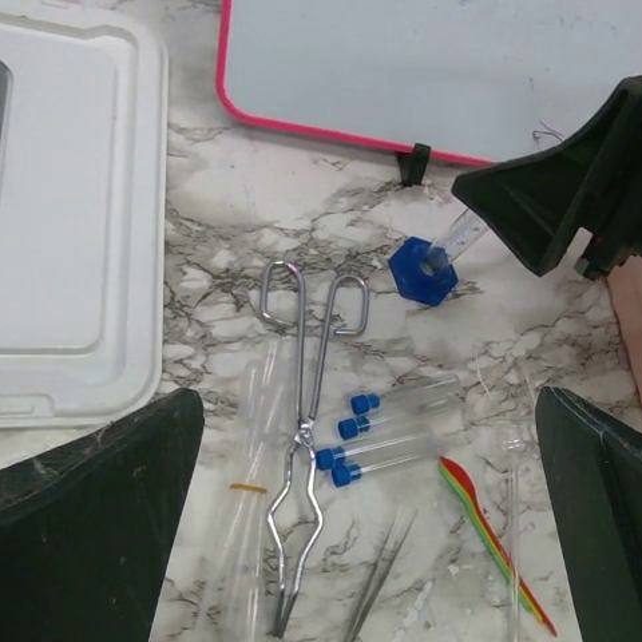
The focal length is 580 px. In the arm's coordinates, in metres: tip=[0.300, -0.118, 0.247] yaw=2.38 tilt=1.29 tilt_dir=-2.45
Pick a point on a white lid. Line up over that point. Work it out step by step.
White lid: at (42, 357)
Going straight down, the gripper lands at: (235, 496)
Offset right in the image ~ -0.114 m
Offset up in the image ~ 0.068 m
Image right, in the arm's axes = (cos(yaw), sin(yaw)) = (cos(2.38), sin(2.38)) = (-0.724, 0.690)
Image up, in the arm's axes = (-sin(yaw), cos(yaw)) = (-0.690, -0.724)
Move = offset right * image right + offset up * image up = -0.114 * (-0.724, 0.690) + 0.068 * (-0.690, -0.724) = (0.036, -0.128) m
Target = tip + move = (0.300, -0.118) + (0.036, -0.128) = (0.336, -0.246) m
Distance to move = sqrt(0.036**2 + (-0.128)**2) = 0.133 m
Lined up already (within 0.02 m)? 0.133 >= 0.02, so no
